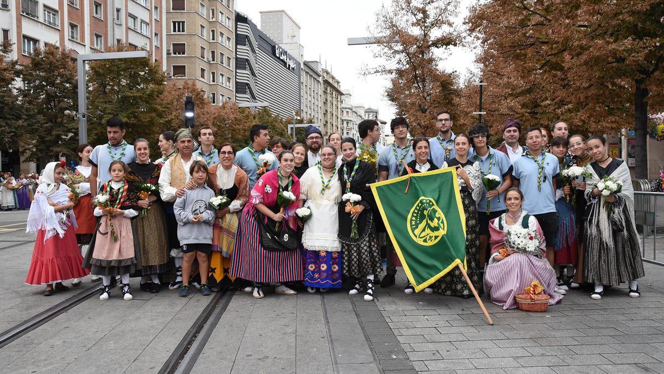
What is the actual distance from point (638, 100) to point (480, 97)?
1333 cm

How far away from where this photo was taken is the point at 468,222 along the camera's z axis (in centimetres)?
656

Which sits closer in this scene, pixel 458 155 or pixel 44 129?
pixel 458 155

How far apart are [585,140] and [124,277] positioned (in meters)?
6.38

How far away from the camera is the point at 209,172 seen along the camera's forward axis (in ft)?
23.5

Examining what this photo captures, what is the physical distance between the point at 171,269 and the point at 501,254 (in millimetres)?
4452

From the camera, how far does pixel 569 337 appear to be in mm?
4898

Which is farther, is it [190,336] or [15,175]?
[15,175]

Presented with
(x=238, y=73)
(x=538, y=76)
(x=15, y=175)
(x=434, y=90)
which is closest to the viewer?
(x=538, y=76)

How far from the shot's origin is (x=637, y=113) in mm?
13102

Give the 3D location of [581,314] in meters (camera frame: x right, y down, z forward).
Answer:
(2.76, 1.41, 5.77)

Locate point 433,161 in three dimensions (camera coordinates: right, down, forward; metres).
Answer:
(1.46, -0.37, 7.50)

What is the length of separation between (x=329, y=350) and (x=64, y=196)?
4.70 m

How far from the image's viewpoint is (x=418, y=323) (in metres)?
5.44

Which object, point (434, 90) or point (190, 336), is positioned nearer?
point (190, 336)

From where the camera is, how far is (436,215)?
21.3ft

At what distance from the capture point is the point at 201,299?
261 inches

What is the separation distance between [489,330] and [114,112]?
2670cm

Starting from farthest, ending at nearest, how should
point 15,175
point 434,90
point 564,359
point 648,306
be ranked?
point 15,175 → point 434,90 → point 648,306 → point 564,359

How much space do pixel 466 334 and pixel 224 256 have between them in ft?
11.3

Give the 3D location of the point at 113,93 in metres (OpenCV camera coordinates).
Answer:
(-12.04, -5.14, 28.67)

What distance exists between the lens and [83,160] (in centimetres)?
826

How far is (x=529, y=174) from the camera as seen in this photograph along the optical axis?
6746mm
